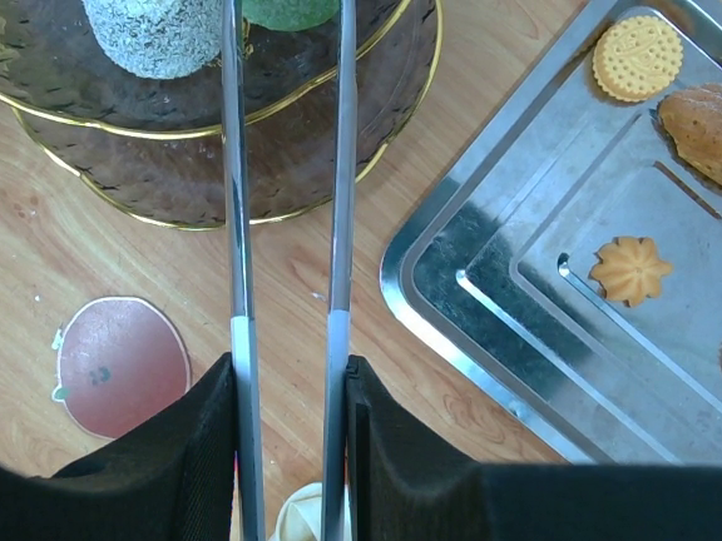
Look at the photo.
If a crop mistakenly cut the orange star-shaped biscuit out of the photo, which half was kept, left or right? Answer: left
From the camera's point of view, which way should the gripper move to reach the orange star-shaped biscuit, right or left? Answer: right
Is the rectangular steel tray at (568, 178) closer to the image's right edge than to its left edge? Answer: yes
